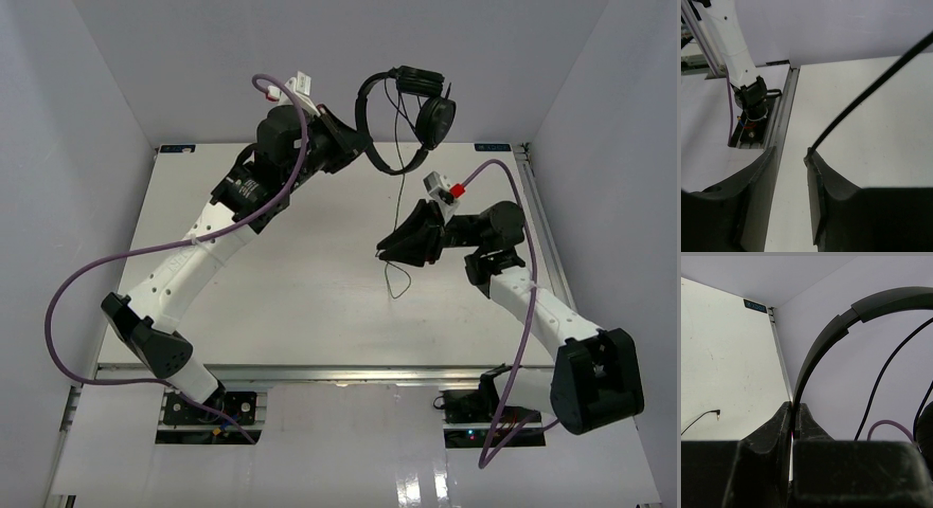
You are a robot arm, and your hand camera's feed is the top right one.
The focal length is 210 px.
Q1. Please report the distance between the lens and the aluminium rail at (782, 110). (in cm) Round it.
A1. 66 centimetres.

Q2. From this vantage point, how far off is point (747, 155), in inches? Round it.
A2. 21 inches.

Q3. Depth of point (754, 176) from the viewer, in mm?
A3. 90 millimetres.

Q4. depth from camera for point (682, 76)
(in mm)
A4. 926 millimetres.

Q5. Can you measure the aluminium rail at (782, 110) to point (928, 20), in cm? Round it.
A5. 56 centimetres.

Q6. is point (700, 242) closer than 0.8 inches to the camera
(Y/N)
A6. N.

